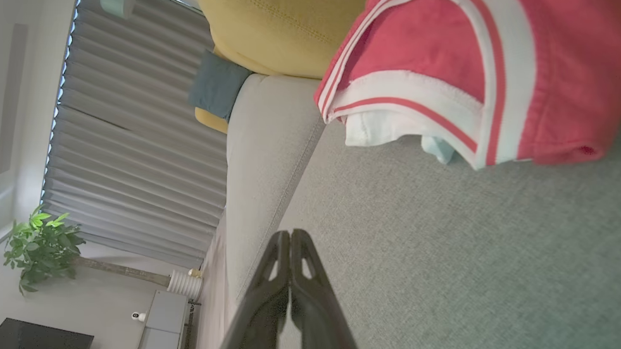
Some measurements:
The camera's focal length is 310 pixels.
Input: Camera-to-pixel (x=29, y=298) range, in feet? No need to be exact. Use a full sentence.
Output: The distance between the camera and pixel (x=29, y=298) comes out to 8 feet.
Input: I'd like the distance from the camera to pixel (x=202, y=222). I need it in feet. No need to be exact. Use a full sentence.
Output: The photo places pixel (x=202, y=222) at a depth of 13 feet.
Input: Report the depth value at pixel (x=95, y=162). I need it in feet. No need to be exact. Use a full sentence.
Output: The z-distance from the camera to pixel (x=95, y=162) is 11 feet.
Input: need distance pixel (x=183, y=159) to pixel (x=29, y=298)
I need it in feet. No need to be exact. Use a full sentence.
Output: The actual distance between pixel (x=183, y=159) and pixel (x=29, y=298) is close to 7 feet.
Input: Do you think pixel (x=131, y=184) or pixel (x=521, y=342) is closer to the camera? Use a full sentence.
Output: Comparing pixel (x=131, y=184) with pixel (x=521, y=342), the nearer to the camera is pixel (x=521, y=342).
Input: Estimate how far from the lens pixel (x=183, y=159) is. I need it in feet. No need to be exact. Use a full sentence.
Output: The estimated depth of pixel (x=183, y=159) from the camera is 12 feet.
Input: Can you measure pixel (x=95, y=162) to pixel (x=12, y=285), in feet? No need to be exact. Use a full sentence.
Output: The 3D distance between pixel (x=95, y=162) and pixel (x=12, y=285) comes to 5 feet.
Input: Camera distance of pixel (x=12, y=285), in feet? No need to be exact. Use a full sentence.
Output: The camera is separated from pixel (x=12, y=285) by 9 feet.
